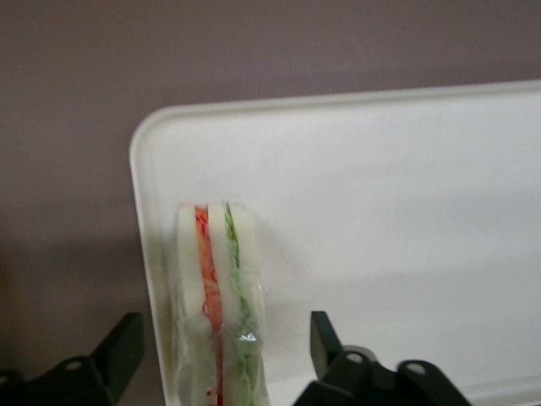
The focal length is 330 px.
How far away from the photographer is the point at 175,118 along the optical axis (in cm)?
23.3

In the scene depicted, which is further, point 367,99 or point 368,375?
point 367,99

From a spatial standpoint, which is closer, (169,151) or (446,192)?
(169,151)

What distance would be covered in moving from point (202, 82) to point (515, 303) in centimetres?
31.1

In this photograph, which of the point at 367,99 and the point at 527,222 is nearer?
the point at 367,99

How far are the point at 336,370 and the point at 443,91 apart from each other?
9.20 inches

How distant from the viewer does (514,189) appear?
265 mm

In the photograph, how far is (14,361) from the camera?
9.54 inches

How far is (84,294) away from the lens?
24.2cm

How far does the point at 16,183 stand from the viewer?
0.23 meters

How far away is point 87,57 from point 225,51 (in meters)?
0.10

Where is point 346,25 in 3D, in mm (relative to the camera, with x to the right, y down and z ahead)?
(54, -134, 240)

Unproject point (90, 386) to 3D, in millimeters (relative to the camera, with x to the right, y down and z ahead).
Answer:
(-52, 51, 93)

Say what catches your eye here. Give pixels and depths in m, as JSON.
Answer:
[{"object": "sandwich", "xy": [220, 297], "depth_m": 0.194}]

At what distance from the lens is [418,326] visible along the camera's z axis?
270mm

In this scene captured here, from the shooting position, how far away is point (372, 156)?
0.823ft

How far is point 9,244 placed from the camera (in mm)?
233

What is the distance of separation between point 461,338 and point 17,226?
0.36m
